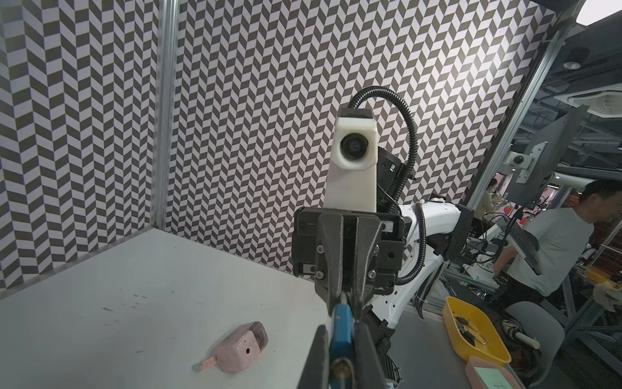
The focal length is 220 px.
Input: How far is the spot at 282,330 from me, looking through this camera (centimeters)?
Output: It's roughly 56.2 cm from the lens.
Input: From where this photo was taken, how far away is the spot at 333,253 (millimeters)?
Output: Close to 142 mm.
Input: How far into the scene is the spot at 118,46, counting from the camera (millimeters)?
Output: It's roughly 510 mm from the lens.
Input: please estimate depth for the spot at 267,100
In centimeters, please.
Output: 66.5 cm, roughly.
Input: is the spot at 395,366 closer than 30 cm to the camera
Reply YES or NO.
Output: NO
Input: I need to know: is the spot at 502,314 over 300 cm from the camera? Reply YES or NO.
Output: NO
